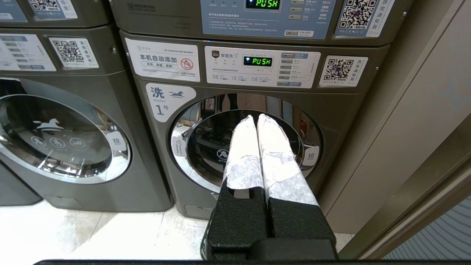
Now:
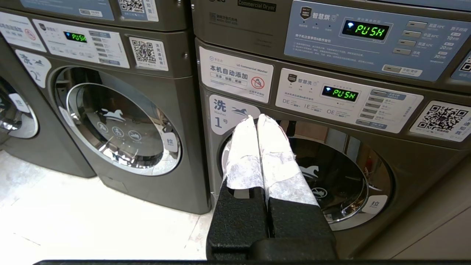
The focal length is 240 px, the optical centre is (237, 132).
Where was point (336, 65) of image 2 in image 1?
[248, 36]
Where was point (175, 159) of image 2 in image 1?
[126, 159]
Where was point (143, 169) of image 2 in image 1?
[94, 176]
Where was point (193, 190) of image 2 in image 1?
[151, 187]
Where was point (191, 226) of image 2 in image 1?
[157, 224]
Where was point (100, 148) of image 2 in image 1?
[39, 166]
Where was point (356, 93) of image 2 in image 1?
[270, 59]
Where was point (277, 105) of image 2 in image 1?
[208, 82]
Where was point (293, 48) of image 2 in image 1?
[209, 26]
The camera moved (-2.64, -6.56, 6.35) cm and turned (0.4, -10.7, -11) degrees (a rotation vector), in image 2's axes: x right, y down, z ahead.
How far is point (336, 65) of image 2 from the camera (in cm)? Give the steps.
In image 1: (248, 36)
Lens distortion: small
With the camera's turn undone = (248, 36) rotated by (-0.4, 10.7, 11) degrees = (312, 43)
Shift in x = 312 − 336 = -24 px
Pixels from centre = 312 − 237 = 75 px
Depth = (focal length × move right − pixels from centre × move ahead) / shift = (240 × (-2.64) − 75 × 6.35) / (-24) = (-633.6 − 476.25) / (-24) = -1109.85 / (-24) = 46.2 cm
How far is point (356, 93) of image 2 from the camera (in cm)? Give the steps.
In image 1: (270, 59)
Lens distortion: small
With the camera's turn undone = (270, 59) rotated by (-0.4, 10.7, 11) degrees = (331, 70)
Shift in x = 331 − 356 = -25 px
Pixels from centre = 331 − 237 = 94 px
Depth = (focal length × move right − pixels from centre × move ahead) / shift = (240 × (-2.64) − 94 × 6.35) / (-25) = (-633.6 − 596.9) / (-25) = -1230.5 / (-25) = 49.2 cm
